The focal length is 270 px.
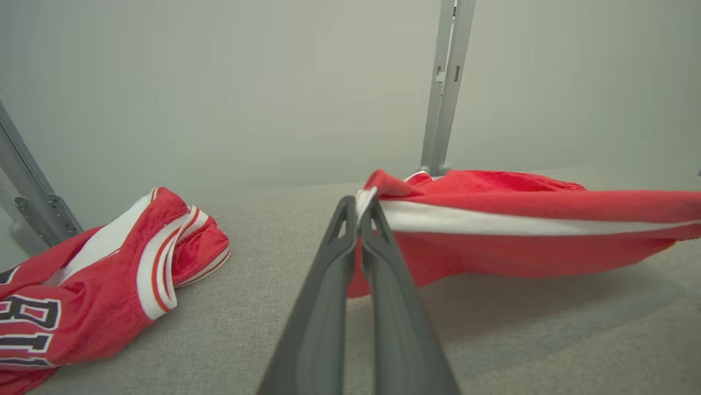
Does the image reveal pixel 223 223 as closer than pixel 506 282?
No

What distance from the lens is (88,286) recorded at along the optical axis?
195 millimetres

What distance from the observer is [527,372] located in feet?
0.608

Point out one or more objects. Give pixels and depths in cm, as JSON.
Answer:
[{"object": "grey metal post", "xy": [449, 84], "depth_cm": 65.2}, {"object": "jersey", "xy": [82, 285], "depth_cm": 20.0}]

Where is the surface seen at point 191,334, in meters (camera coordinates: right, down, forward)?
(-0.129, 0.118, 0.213)

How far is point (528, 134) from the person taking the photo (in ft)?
2.441

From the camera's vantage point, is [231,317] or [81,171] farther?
[81,171]

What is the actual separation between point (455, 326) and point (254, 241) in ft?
0.724

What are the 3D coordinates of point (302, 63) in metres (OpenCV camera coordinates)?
(-0.106, -0.276, 0.587)

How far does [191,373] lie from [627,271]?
404 mm

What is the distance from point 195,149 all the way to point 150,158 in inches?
4.41

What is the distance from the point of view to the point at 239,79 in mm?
585

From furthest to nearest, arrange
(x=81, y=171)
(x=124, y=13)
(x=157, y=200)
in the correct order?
(x=81, y=171), (x=124, y=13), (x=157, y=200)

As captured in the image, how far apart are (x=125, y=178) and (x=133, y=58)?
0.298 m

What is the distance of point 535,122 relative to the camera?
0.727 m

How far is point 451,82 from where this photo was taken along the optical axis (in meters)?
0.649

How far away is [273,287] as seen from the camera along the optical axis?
25.0 cm

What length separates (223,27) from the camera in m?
0.533
